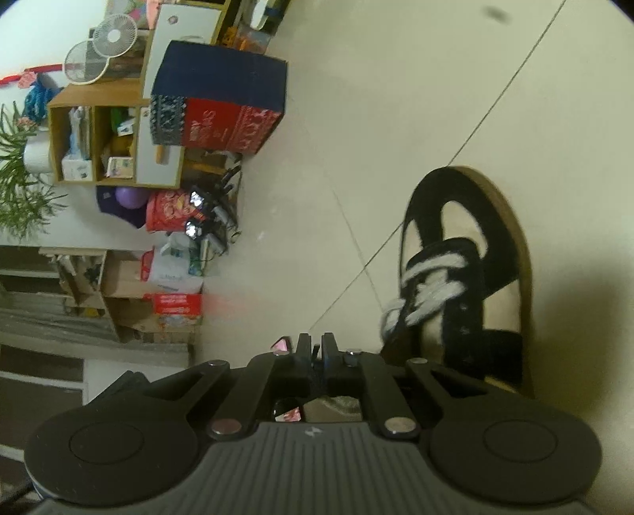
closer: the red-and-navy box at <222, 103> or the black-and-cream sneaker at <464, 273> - The black-and-cream sneaker
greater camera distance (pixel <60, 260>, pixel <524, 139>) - Pixel <60, 260>
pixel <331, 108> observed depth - 0.415 meters
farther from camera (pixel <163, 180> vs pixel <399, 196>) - Pixel <163, 180>
